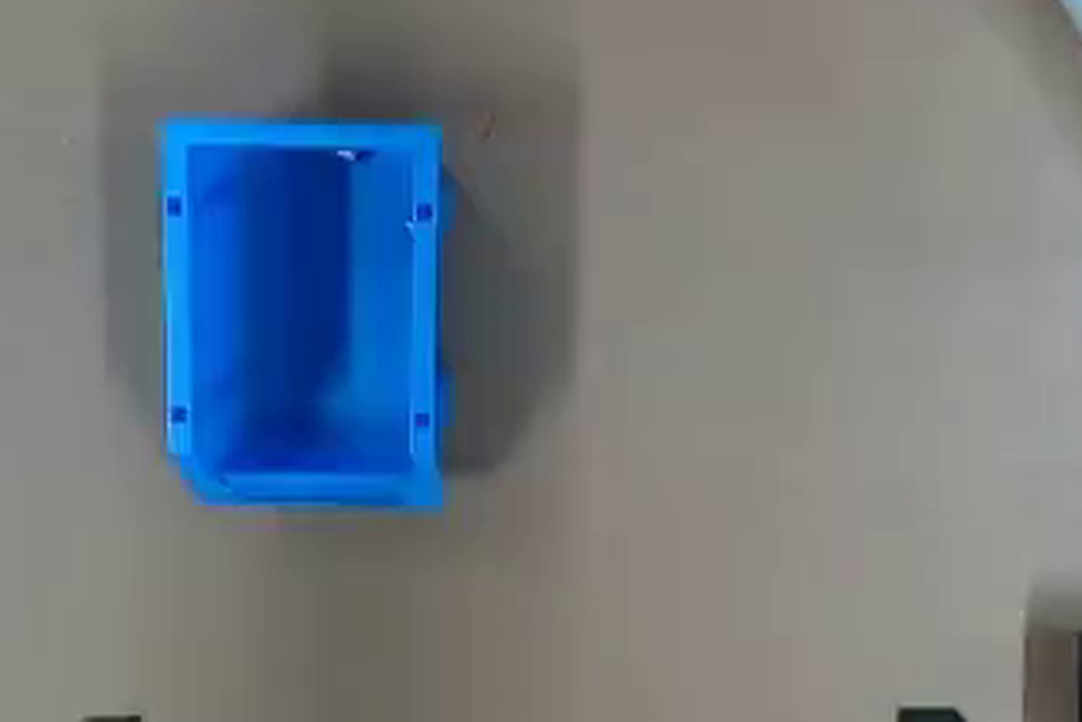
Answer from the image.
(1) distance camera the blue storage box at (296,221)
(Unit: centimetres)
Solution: 59.8
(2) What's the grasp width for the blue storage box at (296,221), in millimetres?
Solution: 113
